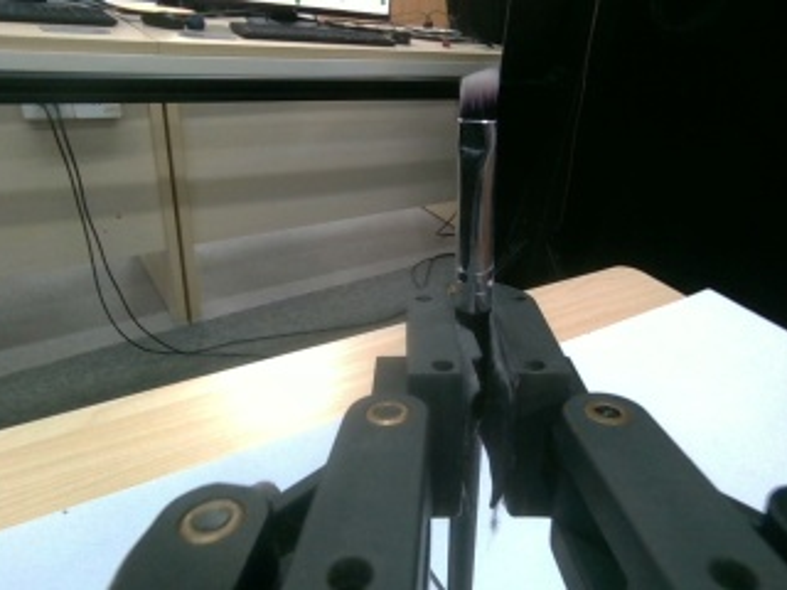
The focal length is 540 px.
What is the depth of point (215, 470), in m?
0.302
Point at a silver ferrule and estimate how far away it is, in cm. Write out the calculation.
Pixel: (475, 264)
Opposite edges: (474, 313), (477, 121)
Span in pixels = √((477 − 474)² + (313 − 121)²) = 192 px
Real span ≈ 3.3 cm
Depth = focal length × real span ÷ span in pixels = 540 × 3.3 ÷ 192 = 9.3 cm
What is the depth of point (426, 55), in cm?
145.8
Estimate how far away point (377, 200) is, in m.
1.675
